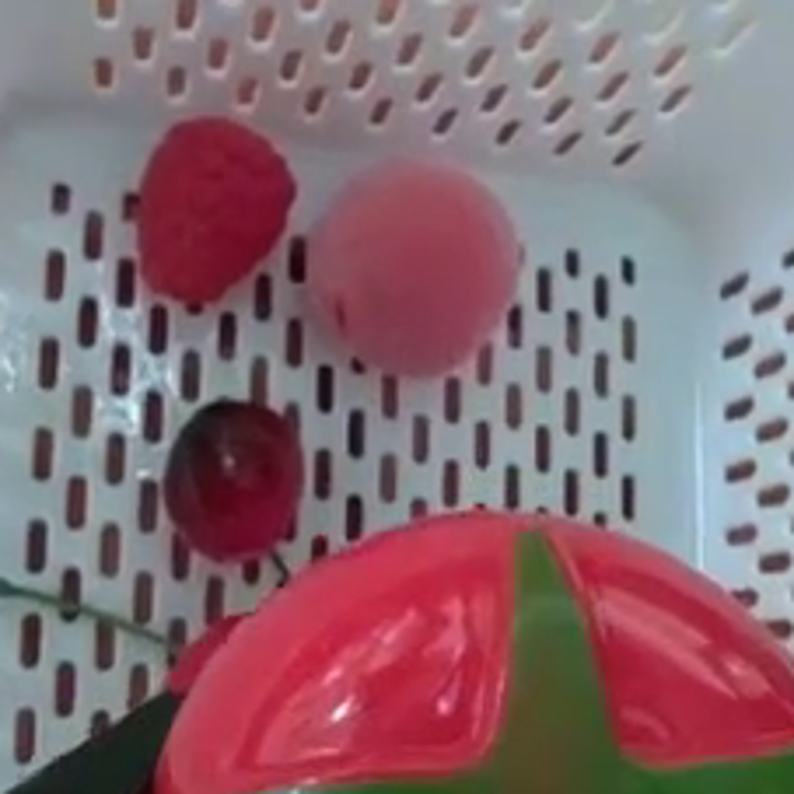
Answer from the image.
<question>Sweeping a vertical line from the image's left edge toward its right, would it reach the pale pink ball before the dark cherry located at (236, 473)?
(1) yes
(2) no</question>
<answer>(2)</answer>
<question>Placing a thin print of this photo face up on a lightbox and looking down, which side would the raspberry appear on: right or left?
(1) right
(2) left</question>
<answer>(2)</answer>
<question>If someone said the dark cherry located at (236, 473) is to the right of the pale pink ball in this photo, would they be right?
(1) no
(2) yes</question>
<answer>(1)</answer>
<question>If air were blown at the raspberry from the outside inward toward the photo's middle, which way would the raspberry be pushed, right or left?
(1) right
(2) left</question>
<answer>(1)</answer>
